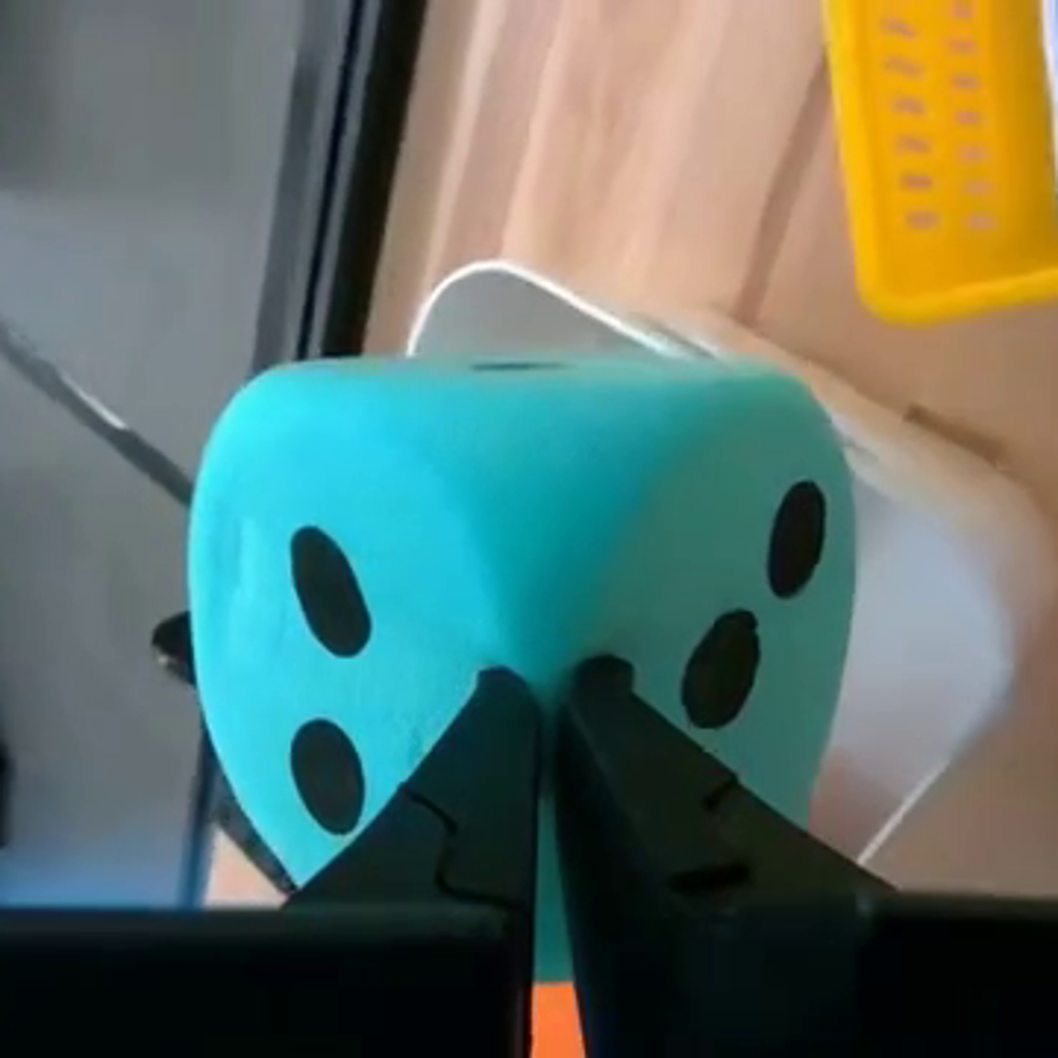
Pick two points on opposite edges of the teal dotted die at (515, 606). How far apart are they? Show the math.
Real size ≈ 10.1 cm
Endpoints: (192, 631), (854, 580)
Size in the image = sqrt((854 - 192)^2 + (631 - 580)^2) = 664 px
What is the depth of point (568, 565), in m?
0.099
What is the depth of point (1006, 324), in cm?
20.6
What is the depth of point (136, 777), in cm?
239.1
